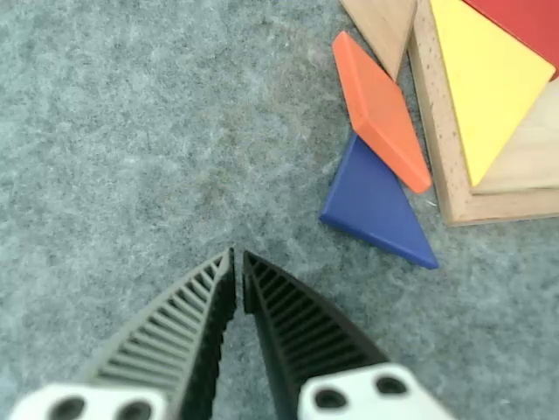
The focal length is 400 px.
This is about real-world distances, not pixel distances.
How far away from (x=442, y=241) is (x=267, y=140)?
3.00 inches

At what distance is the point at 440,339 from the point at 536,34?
0.132m

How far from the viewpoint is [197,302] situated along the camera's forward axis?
0.101m

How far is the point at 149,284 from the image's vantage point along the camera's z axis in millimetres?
138

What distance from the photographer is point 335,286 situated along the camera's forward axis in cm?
14.4

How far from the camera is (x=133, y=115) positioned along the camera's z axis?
0.150 meters

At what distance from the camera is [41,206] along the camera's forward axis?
14.1cm

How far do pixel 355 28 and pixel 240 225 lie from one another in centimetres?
9.3

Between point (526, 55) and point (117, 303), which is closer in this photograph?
point (117, 303)

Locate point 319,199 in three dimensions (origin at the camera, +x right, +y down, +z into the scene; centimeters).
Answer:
(1.8, -0.2, 14.7)

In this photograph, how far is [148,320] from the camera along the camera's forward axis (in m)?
0.094

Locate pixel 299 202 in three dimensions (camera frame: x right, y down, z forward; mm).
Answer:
(11, -1, 147)

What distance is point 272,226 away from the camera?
0.479 ft

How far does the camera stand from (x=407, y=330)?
5.54 inches

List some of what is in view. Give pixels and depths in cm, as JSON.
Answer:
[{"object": "wood triangle", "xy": [384, 22], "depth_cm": 15.9}]
